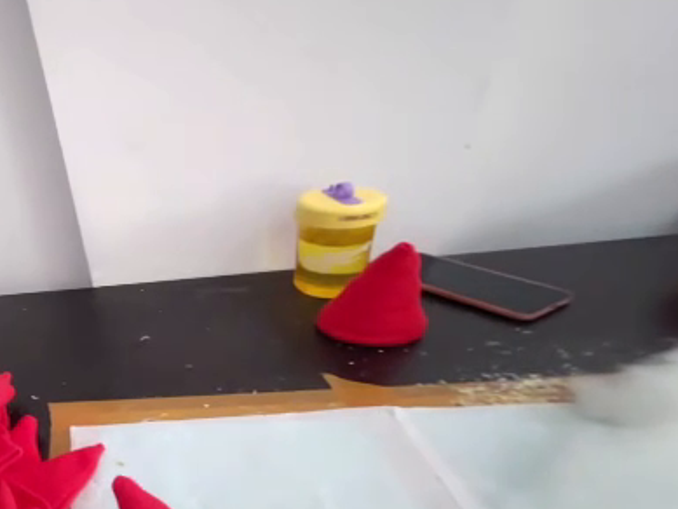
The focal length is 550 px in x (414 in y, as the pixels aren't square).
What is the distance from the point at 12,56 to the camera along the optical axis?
494 mm

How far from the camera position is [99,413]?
453 millimetres

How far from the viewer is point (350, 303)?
0.60m

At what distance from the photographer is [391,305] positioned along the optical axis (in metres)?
0.59

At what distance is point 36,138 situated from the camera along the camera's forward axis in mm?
546

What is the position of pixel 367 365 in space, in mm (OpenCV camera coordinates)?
(26, 137, 586)

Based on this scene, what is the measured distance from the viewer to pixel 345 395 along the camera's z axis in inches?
21.09

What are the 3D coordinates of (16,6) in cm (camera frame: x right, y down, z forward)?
(-27.2, -31.5, 46.8)

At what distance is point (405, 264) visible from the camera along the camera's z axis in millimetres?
568

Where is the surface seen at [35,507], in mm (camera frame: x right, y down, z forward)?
(-176, 223, 309)

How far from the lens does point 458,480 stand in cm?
45.9

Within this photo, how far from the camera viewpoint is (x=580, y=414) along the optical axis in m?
0.52
